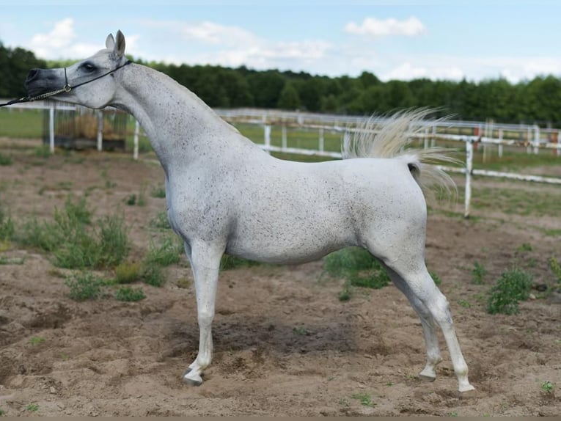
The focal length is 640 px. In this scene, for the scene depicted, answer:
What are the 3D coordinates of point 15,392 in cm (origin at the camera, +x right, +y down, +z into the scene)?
(-180, 123, 433)

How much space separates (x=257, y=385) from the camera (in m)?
4.52

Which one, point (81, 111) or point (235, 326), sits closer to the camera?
point (235, 326)

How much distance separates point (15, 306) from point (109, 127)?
1708cm

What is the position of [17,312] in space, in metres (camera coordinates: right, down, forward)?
(-2.48, 0.96, 6.01)

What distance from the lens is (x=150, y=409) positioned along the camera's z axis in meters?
4.01

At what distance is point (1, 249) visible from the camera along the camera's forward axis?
808cm

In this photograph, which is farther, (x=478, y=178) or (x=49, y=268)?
(x=478, y=178)

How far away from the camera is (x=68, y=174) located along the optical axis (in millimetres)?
15560

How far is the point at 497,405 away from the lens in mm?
4141

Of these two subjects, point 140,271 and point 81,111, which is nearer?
point 140,271

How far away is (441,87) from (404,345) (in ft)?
126

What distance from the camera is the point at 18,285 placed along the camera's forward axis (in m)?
6.78

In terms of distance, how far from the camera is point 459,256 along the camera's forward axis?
337 inches

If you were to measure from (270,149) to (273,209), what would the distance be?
9763mm

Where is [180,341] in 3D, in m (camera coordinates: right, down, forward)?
(-0.85, 1.12, 5.44)

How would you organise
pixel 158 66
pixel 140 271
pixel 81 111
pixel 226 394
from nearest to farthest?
pixel 226 394
pixel 140 271
pixel 81 111
pixel 158 66

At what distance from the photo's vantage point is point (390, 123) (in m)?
4.80

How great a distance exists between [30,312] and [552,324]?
193 inches

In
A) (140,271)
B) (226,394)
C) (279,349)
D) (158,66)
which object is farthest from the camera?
(158,66)

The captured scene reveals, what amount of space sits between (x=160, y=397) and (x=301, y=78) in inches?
1837

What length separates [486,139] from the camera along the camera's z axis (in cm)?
1149

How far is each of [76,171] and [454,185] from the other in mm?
13121
